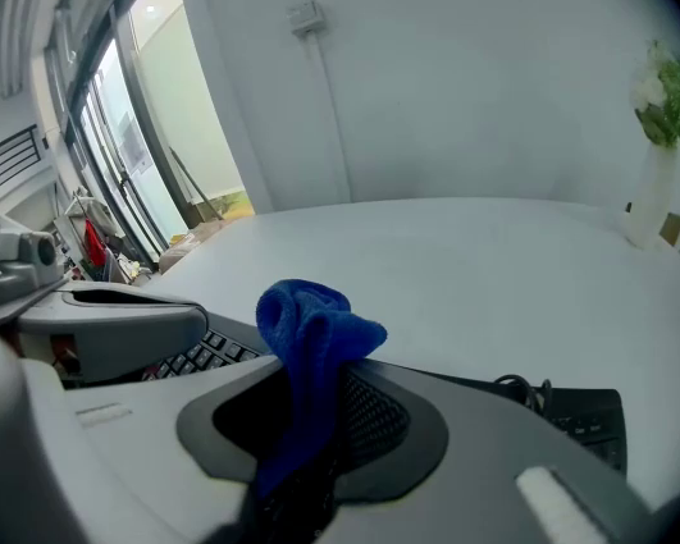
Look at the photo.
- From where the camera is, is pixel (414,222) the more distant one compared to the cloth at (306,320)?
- Yes
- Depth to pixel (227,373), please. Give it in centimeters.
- 6.9 centimeters
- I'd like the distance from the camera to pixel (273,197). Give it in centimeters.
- 62.7 centimeters
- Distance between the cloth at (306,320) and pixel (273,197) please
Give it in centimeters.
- 64.5 centimeters
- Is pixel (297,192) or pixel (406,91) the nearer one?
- Pixel (406,91)
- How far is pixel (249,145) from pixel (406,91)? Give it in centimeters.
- 48.2 centimeters
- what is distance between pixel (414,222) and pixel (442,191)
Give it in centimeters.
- 27.9 centimeters
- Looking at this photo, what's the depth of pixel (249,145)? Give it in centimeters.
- 50.0 centimeters
